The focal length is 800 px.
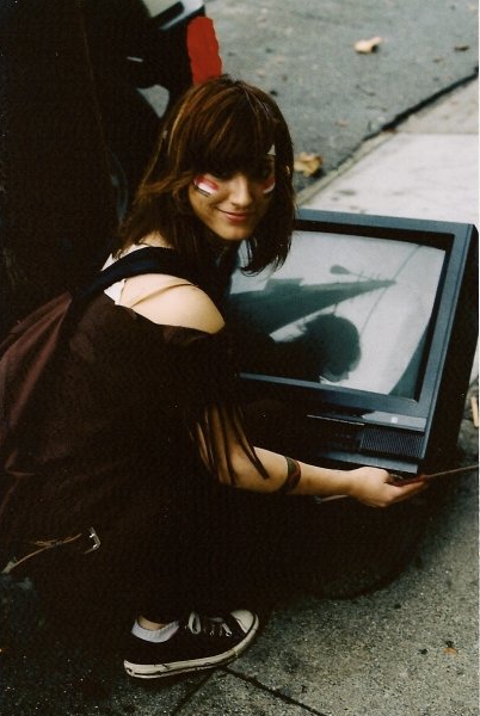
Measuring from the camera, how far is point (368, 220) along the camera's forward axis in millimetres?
2227

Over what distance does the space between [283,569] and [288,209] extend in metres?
1.00

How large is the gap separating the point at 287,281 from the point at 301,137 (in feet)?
8.11

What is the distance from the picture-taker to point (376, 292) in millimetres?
2153

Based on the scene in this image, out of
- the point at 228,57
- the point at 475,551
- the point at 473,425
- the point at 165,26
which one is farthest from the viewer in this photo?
the point at 228,57

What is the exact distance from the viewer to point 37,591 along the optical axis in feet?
6.78

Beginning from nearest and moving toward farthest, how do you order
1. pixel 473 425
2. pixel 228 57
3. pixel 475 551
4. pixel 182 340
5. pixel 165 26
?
pixel 182 340 → pixel 475 551 → pixel 473 425 → pixel 165 26 → pixel 228 57

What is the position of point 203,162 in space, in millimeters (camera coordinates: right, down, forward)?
(-74, -397, 1618)

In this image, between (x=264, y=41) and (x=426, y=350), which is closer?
(x=426, y=350)

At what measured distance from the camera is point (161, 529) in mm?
1769

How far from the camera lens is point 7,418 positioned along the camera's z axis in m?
1.71

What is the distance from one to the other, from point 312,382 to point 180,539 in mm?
505

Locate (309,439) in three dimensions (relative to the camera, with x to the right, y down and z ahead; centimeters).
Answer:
(17, 20, 192)

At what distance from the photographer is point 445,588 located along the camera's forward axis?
2130 mm

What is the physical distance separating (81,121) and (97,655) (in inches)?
54.4

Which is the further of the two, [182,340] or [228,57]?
[228,57]

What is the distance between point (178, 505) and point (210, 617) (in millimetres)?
448

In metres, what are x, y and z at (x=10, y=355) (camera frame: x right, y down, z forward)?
(-0.51, -0.01, 1.75)

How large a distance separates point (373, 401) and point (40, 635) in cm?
108

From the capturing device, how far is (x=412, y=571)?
7.18 feet

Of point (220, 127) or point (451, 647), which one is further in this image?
point (451, 647)

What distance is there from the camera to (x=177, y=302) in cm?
156

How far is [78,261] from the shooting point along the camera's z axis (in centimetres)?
223
